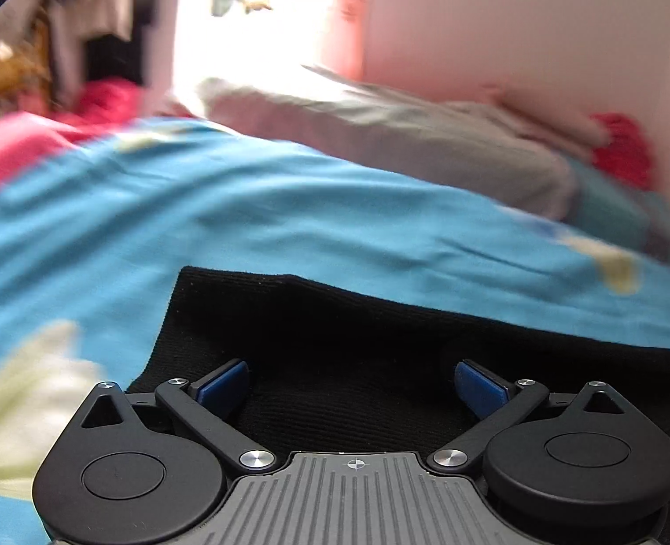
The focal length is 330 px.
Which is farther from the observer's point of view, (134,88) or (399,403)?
(134,88)

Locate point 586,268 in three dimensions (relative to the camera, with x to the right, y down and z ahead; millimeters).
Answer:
(251, -7, 260)

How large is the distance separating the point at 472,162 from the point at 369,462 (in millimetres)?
750

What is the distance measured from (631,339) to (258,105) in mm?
852

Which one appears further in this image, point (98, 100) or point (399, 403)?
point (98, 100)

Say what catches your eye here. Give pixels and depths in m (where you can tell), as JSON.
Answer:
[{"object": "grey pillow", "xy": [407, 135], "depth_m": 0.700}, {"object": "blue flowered bedspread", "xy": [209, 214], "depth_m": 0.246}, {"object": "black pants", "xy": [363, 337], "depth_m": 0.147}, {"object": "pink blanket", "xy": [28, 139]}]

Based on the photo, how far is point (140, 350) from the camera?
16.0 cm

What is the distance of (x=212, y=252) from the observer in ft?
0.74

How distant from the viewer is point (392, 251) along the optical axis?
0.25 meters

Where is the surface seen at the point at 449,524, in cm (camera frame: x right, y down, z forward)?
(2.0, 4.4, 4.3)

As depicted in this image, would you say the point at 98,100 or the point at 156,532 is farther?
the point at 98,100

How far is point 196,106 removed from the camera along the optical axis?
29.79 inches

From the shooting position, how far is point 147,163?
313mm

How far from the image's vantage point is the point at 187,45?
133.7 centimetres

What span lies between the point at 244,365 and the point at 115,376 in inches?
3.36

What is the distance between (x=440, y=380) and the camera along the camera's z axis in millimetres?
141

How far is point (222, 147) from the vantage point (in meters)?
0.35

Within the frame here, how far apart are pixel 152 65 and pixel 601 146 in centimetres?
219.4
